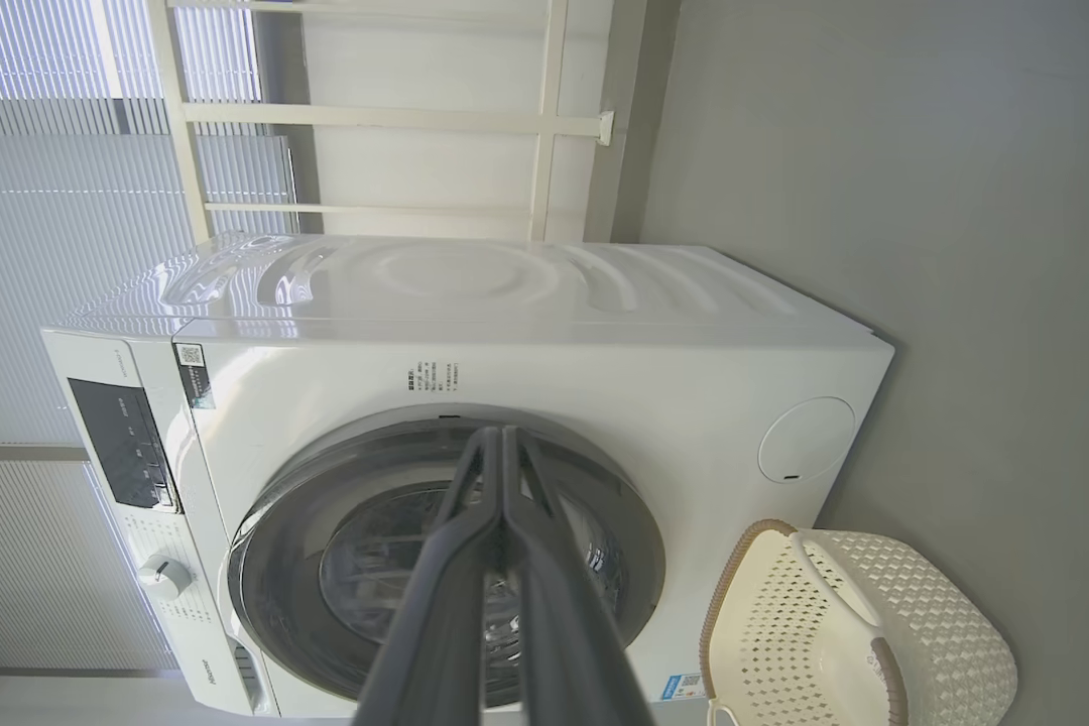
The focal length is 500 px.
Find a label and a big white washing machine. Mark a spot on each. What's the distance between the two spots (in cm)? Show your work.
Label: pixel (188, 351), depth ≈ 38.7 cm
Big white washing machine: pixel (286, 374), depth ≈ 39.7 cm
Difference in the image plane ≈ 7.6 cm
Depth difference = 39.7 - 38.7 = 1.0 cm
Total distance = √(difference in the image plane² + depth difference²) = √(7.6² + 1.0²) = 7.7 cm
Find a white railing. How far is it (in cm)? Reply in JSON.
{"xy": [541, 124], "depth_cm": 109.1}
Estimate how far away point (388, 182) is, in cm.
113.0
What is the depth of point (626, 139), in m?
1.033
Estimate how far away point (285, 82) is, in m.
1.023
